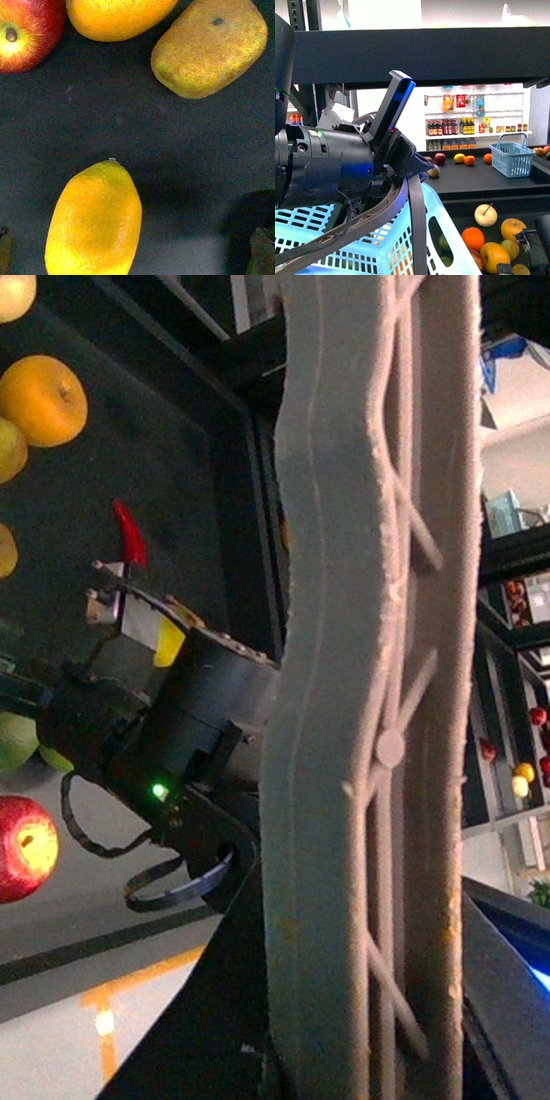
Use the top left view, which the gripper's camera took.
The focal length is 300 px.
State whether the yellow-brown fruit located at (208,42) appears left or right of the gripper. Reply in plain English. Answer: I'd say right.
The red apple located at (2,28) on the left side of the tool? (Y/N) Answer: Y.
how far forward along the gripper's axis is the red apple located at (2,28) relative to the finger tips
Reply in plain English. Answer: Approx. 4.8 in.
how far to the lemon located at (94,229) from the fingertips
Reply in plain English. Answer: Something like 2.3 in.
